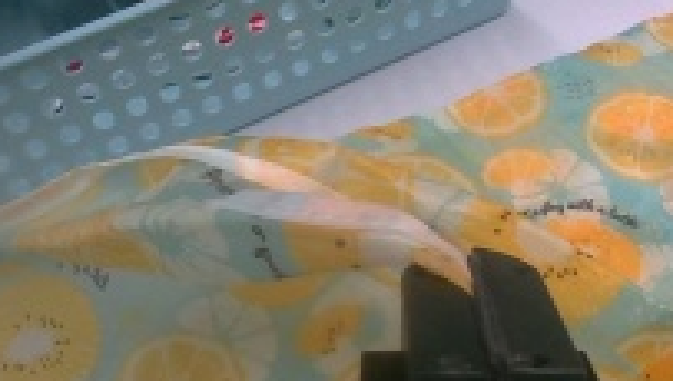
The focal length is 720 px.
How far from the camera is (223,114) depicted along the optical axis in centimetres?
34.1

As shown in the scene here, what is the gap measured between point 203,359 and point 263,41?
142 mm

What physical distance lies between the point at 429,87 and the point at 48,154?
0.173m

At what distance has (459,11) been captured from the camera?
1.194ft

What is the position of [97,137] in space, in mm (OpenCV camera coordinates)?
(-100, -21, 319)

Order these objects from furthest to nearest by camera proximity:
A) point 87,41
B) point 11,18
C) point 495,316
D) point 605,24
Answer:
point 11,18 > point 605,24 > point 87,41 > point 495,316

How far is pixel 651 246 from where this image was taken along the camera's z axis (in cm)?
27.2

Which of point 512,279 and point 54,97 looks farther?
point 54,97

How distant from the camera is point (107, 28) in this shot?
0.931 ft

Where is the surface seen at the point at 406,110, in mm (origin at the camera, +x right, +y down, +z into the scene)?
(34, -37, 348)

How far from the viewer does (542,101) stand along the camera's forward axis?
1.075 ft

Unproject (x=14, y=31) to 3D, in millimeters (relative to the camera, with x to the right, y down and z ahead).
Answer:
(-178, -87, 430)

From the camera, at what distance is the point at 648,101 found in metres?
0.320

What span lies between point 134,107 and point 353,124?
0.097 metres

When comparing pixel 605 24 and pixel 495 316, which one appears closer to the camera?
pixel 495 316

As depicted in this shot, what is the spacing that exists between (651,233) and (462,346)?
22.0 centimetres

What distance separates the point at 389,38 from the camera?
355 millimetres

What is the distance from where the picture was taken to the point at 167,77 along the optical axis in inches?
12.31

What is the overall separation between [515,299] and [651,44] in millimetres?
285

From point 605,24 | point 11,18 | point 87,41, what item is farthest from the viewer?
point 11,18

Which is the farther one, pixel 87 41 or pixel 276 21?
pixel 276 21

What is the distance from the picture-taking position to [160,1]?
0.948 ft

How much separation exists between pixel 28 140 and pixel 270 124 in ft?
0.348
